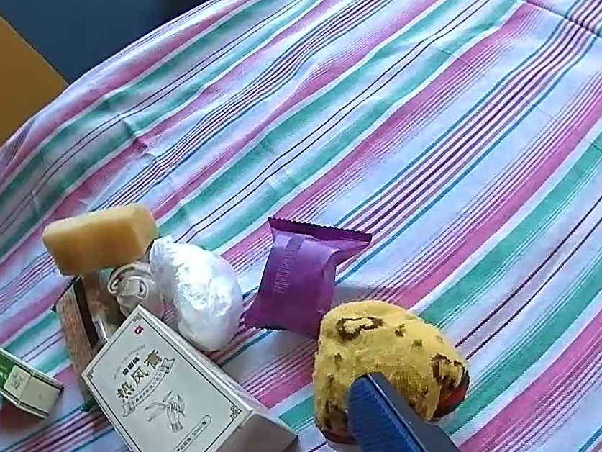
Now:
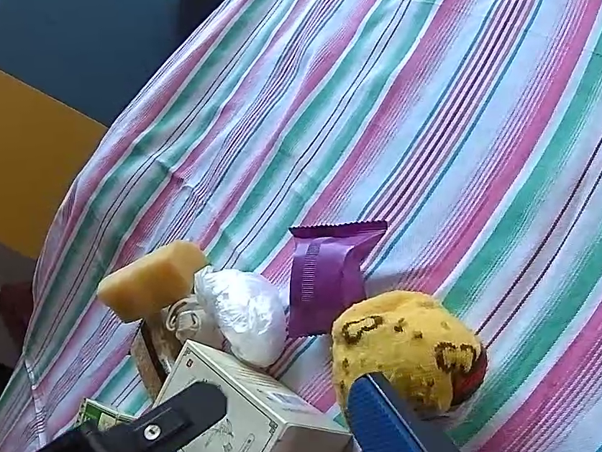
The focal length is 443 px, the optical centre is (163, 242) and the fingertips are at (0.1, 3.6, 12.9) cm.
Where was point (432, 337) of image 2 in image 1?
[430, 348]
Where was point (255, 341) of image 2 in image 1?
[210, 322]
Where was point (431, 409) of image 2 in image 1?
[420, 415]
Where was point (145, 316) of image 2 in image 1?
[83, 273]
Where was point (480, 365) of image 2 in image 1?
[464, 384]
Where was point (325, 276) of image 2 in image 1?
[304, 271]
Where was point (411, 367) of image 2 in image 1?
[409, 372]
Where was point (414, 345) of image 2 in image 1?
[414, 351]
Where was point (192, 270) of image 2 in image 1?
[150, 237]
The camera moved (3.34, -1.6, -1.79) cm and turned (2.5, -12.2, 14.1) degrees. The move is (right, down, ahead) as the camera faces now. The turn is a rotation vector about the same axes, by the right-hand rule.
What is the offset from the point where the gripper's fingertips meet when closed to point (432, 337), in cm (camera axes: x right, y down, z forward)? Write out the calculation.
Same point in image 1: (430, 348)
Lens distortion: too large to triangulate
Depth ≈ 11.8 cm
Right of the camera ≈ 8.5 cm
Down from the camera ≈ 3.0 cm
From the fingertips = (right, down, depth) - fingertips = (8.5, 3.0, 11.8) - (0.1, 3.6, 12.9) = (8.4, -0.6, -1.1) cm
Would closing now pinch that exact spot? no
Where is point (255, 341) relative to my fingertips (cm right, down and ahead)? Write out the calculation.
Same point in image 1: (210, 322)
Lens distortion: small
Corrected for the turn = (210, 322) rotated by (-2.5, 12.2, -14.1) degrees = (331, 320)
Shift in x = 331 - 255 = 76 px
Pixels from centre = 331 - 163 = 168 px
Depth = (focal length × move right - pixels from centre × move ahead) / shift = (443 × 3.34 - 168 × (-1.79)) / 76 = (1479.62 - (-300.72)) / 76 = 1780.34 / 76 = 23.4 cm
Right of the camera ≈ 5.0 cm
Down from the camera ≈ 5.4 cm
From the fingertips = (right, down, depth) - fingertips = (5.0, 5.4, 23.4) - (0.1, 3.6, 12.9) = (4.9, 1.8, 10.5) cm
Would closing now pinch that exact spot? no
